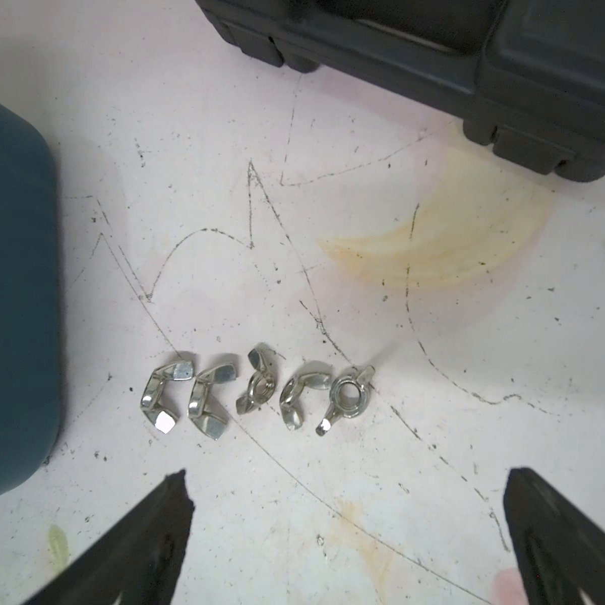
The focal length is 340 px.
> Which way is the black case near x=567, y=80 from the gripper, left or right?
Right
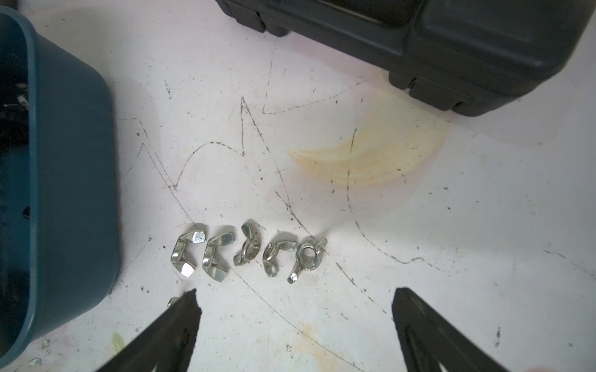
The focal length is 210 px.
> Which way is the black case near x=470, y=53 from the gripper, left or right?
Right
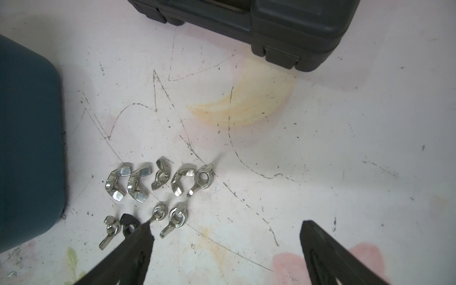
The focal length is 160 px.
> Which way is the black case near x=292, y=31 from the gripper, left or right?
Right
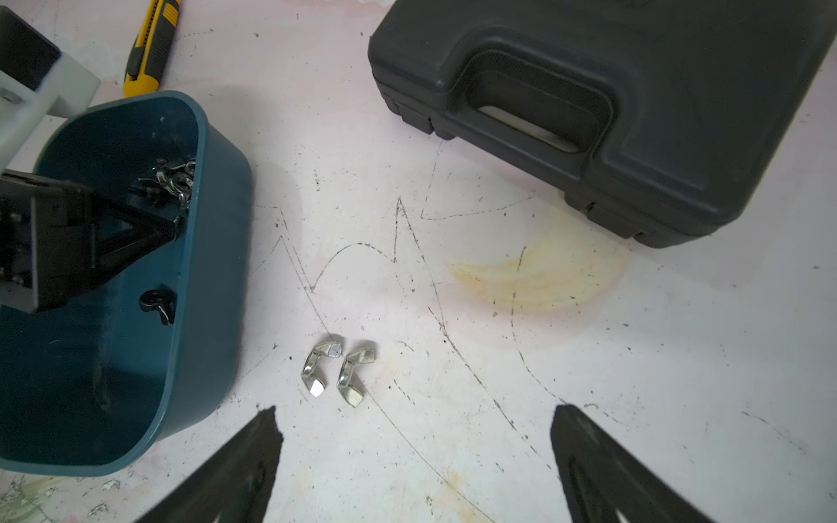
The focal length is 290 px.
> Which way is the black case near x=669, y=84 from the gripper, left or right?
Right
